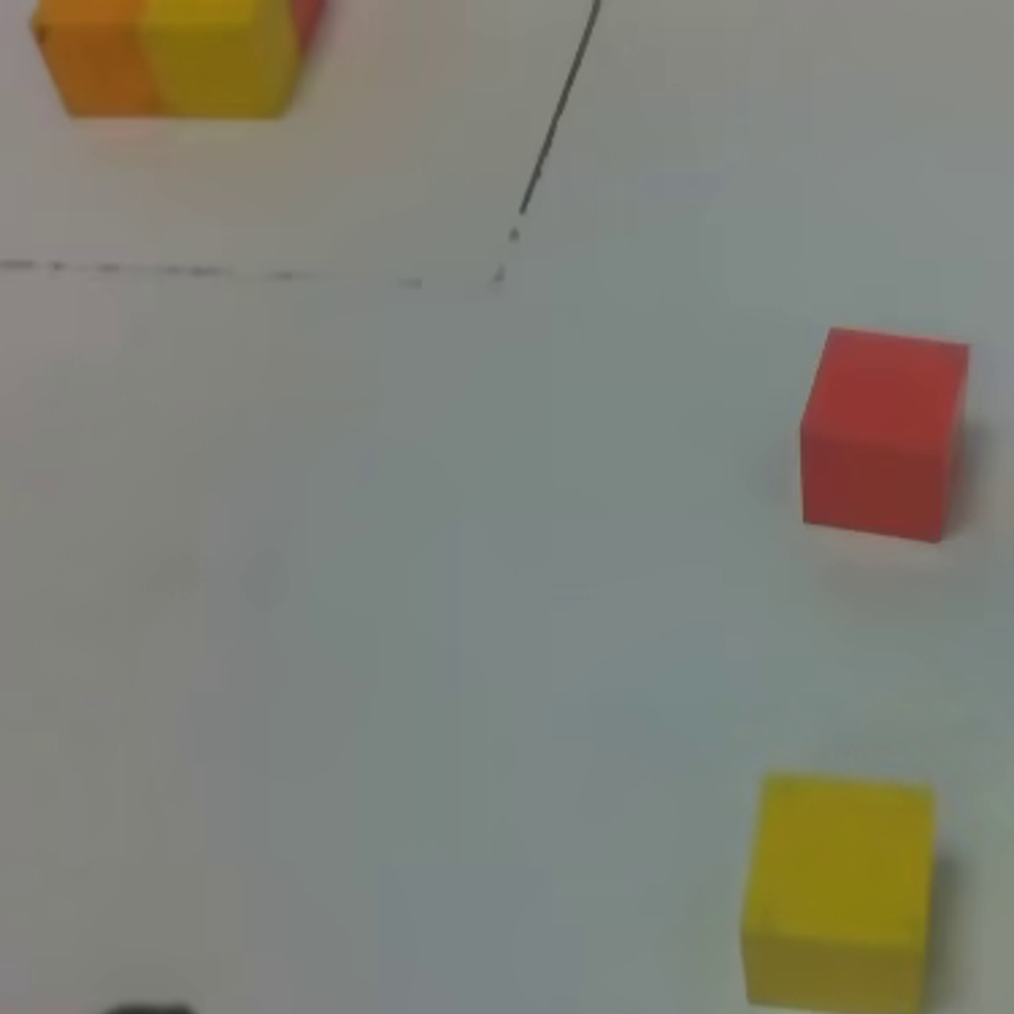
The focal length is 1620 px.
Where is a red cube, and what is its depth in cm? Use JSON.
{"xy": [885, 436], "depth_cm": 42.2}
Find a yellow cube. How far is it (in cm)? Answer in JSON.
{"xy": [839, 896], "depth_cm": 34.4}
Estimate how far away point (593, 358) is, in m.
0.496
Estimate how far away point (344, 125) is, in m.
0.572
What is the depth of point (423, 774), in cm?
40.9
